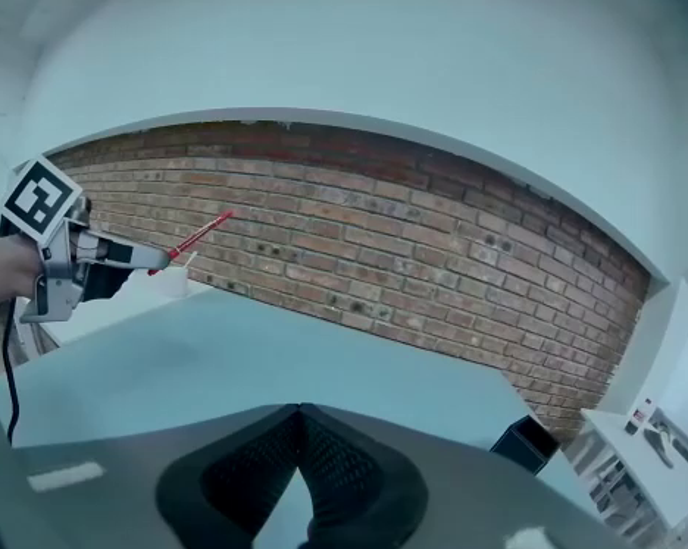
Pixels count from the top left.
Of the two, point (493, 345) and point (352, 480), which is closest to the camera? Tell me briefly.
Answer: Point (352, 480) sits closer.
Can you estimate how far point (493, 345) is from point (435, 229)? Tell me briefly.
Answer: That's roughly 483 mm.
What depth does the camera see point (362, 99) at? Tell me briefly.
Answer: 564 mm, roughly.
For the log: distance between point (497, 344) and point (362, 99)? Tell me briefly.
Answer: They're about 930 mm apart.
Can you see whether point (435, 229) or point (409, 402) is farther from the camera? Tell me briefly.
Answer: Point (435, 229) lies farther out.
